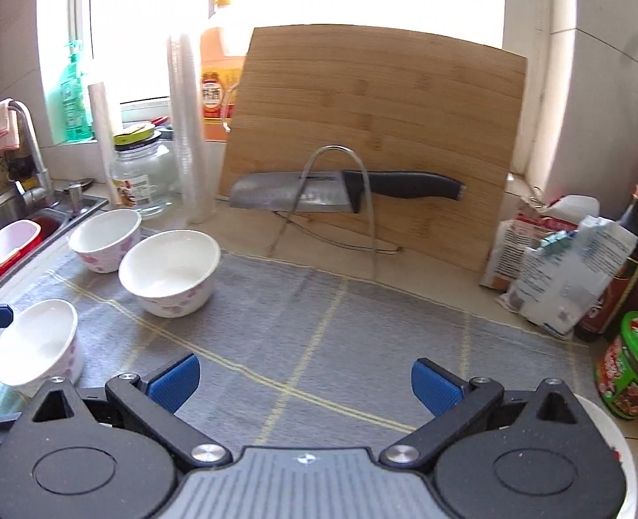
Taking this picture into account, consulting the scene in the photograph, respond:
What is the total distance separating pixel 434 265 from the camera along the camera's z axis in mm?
416

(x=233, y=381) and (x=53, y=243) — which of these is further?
(x=53, y=243)

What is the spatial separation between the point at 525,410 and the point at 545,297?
31.9cm

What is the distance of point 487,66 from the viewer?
10.81 inches

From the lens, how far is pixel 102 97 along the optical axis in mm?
433

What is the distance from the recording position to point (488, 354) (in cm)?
29.5

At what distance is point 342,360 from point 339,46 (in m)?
0.353

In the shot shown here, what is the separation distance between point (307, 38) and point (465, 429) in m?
0.431

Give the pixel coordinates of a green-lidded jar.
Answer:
[635, 363]

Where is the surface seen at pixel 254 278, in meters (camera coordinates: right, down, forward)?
(-0.075, 0.022, 0.377)

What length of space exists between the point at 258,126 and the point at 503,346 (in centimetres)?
39.3

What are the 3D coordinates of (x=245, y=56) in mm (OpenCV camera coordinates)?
(-107, -309, 418)

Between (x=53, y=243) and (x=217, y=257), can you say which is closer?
(x=217, y=257)

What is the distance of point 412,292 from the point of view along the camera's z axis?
36.1 centimetres

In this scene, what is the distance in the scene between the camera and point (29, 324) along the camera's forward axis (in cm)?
24.1

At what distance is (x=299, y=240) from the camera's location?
44.8 cm

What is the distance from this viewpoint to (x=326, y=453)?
0.165ft

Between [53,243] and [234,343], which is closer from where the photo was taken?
[234,343]
